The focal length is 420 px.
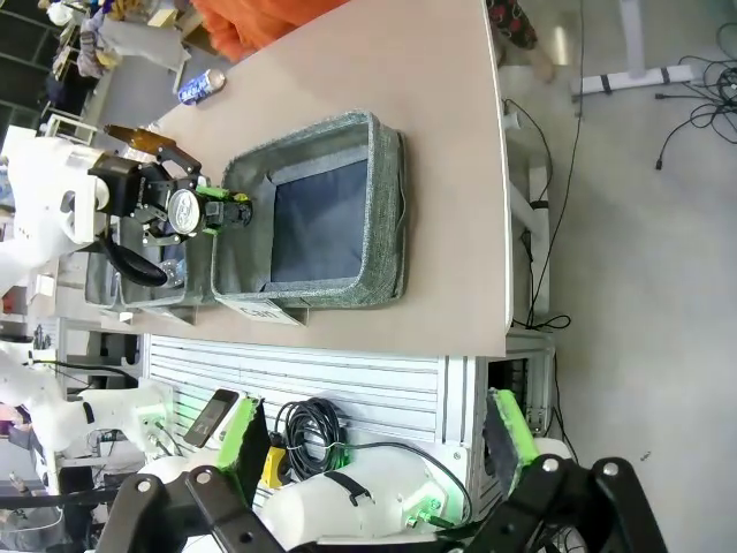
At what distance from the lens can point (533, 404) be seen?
1.05m

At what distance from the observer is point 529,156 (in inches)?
50.37

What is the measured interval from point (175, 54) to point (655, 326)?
119.53 inches

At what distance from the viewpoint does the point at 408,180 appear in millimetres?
510

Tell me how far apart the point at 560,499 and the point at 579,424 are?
1253 millimetres

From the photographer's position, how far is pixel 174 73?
2986mm

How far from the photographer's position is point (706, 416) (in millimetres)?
881

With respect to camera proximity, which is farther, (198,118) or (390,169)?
(198,118)

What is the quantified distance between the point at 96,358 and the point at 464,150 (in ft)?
9.31

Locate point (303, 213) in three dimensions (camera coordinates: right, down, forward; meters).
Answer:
(-0.098, -0.103, 0.605)

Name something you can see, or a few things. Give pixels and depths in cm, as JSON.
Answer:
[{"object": "basket", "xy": [389, 195], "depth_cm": 46.1}, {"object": "blue can", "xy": [199, 84], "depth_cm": 81.0}]

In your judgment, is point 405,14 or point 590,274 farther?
point 590,274

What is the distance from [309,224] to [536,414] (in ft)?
2.74

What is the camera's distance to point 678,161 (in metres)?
1.00

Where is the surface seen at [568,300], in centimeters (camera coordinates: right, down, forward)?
(61.9, 5.3, 119.0)

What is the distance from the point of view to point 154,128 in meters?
1.02

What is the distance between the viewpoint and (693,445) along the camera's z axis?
889 millimetres

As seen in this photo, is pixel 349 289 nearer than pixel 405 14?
Yes
